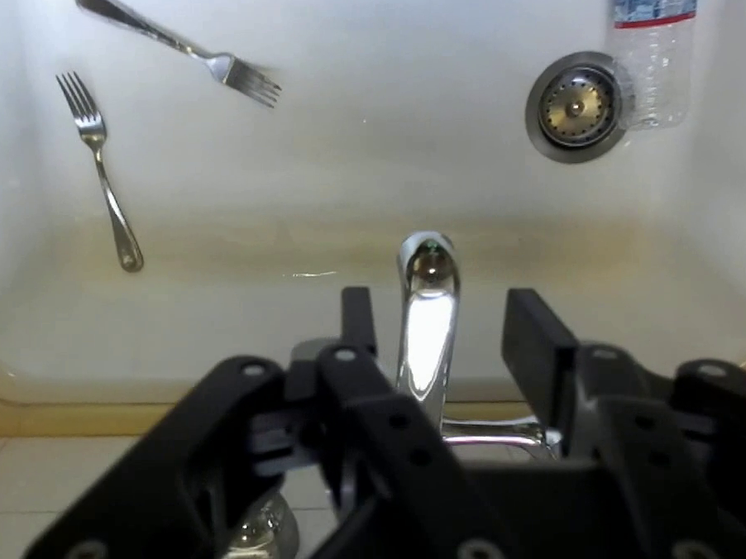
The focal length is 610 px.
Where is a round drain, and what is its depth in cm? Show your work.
Pixel: (575, 105)
Endpoints: (560, 59), (588, 159)
Apparent size = √((588 − 560)² + (159 − 59)²) = 104 px
Real size ≈ 10.8 cm
Distance from the camera = focal length × real size ÷ apparent size = 610 × 10.8 ÷ 104 = 63.3 cm
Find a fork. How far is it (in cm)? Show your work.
Pixel: (90, 123)
Endpoints: (70, 72), (138, 270)
Apparent size = √((138 − 70)² + (270 − 72)²) = 209 px
Real size ≈ 21.3 cm
Distance from the camera = focal length × real size ÷ apparent size = 610 × 21.3 ÷ 209 = 62.2 cm
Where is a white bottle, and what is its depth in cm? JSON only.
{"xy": [641, 26], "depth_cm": 54.3}
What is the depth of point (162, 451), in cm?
9.6
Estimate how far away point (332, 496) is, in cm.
11.7
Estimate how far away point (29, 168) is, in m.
0.60
